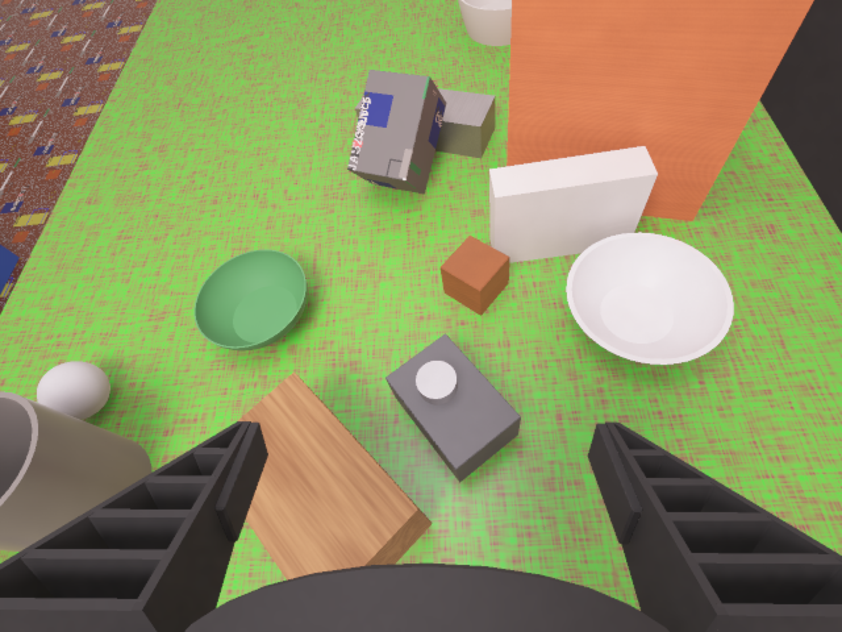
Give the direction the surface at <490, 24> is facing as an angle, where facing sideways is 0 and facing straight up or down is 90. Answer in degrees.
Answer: 11 degrees
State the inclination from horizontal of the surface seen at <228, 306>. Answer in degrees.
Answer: 46 degrees
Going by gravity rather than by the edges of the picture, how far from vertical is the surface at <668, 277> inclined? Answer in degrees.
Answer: 46 degrees
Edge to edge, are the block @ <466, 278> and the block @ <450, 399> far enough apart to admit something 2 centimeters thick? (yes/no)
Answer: yes
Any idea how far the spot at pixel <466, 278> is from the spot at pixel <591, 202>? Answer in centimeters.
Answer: 9 centimeters
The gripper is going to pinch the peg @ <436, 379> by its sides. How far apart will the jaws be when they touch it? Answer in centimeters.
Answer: 2 centimeters
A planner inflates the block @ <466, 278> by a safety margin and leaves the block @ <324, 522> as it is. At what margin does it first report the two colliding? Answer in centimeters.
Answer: 11 centimeters
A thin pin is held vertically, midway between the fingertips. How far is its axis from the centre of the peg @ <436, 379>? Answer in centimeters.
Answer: 6 centimeters
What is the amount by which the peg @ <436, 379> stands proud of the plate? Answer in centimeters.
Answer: 1 centimeter
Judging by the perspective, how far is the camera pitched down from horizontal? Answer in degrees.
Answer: 59 degrees
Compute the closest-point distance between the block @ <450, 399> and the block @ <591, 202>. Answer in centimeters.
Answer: 8 centimeters
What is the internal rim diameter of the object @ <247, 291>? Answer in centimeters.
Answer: 8 centimeters
